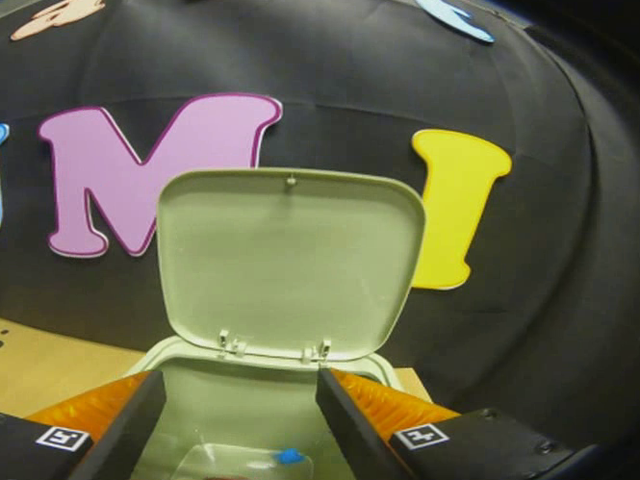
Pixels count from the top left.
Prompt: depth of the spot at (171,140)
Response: 0.342 m

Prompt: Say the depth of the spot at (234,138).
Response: 0.356 m

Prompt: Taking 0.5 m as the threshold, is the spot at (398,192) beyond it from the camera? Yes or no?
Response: no

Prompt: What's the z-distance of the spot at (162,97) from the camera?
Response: 0.321 m

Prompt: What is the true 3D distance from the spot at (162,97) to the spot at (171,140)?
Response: 0.074 m

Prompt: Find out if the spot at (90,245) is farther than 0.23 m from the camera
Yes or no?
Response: yes

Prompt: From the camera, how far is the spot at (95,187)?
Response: 0.340 m

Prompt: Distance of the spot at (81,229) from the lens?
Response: 0.361 m

